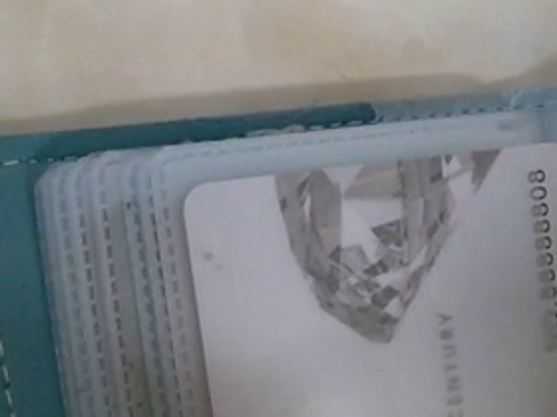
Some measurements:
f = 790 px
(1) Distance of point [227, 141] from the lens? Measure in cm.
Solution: 9.5
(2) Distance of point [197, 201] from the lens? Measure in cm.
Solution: 9.3
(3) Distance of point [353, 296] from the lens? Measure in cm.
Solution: 9.9
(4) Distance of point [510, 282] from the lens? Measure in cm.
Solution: 10.6
